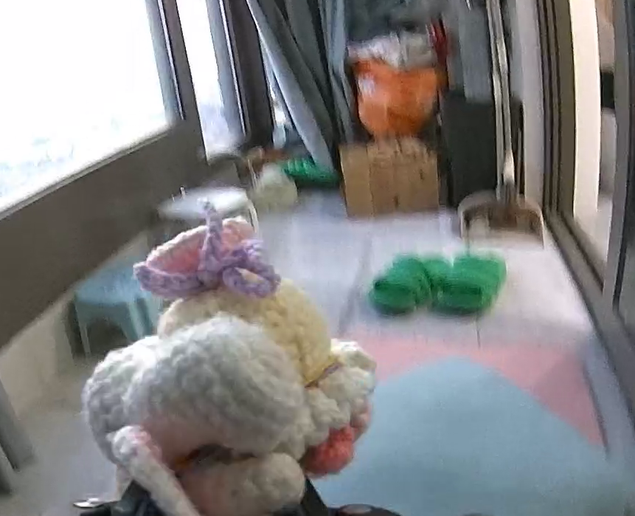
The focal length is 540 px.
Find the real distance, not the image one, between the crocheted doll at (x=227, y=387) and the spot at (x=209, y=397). Approximately 0.4 centimeters.
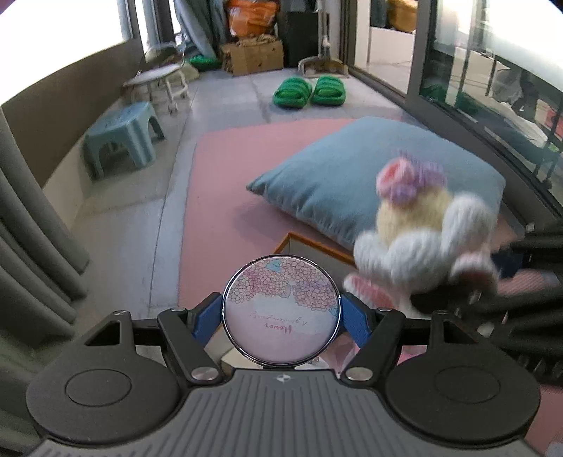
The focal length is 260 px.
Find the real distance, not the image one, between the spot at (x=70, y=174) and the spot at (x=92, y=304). Approximately 50.4 centimeters.
